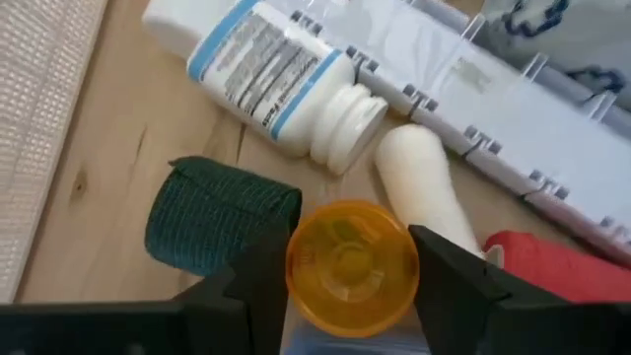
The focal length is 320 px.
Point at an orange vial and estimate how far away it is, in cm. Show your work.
Pixel: (352, 265)
Edge pixels: (352, 200), (352, 336)
Size in the image = 336 - 200 = 136 px
True size ≈ 3.8 cm
Depth = focal length · true size / size in the image = 320 · 3.8 / 136 = 8.9 cm
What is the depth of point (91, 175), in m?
0.172
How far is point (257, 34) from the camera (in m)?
0.136
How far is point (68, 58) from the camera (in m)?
0.162
